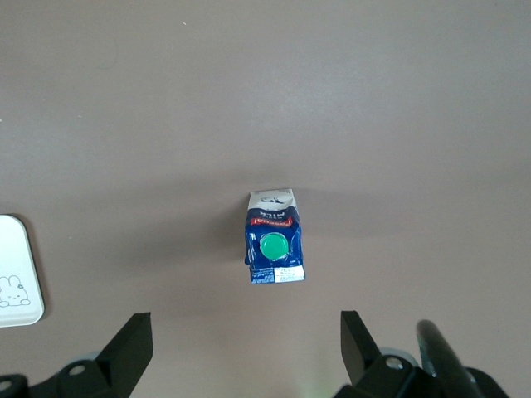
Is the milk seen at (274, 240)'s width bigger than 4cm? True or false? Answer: True.
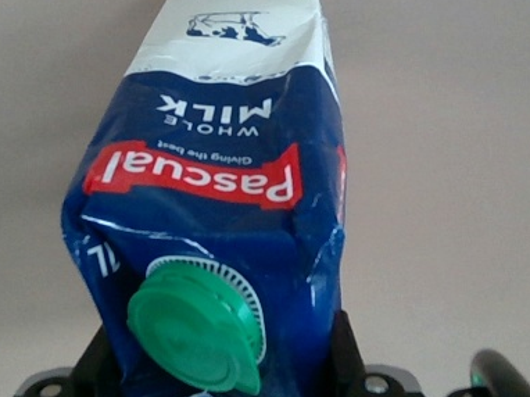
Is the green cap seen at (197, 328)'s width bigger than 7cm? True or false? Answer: False.
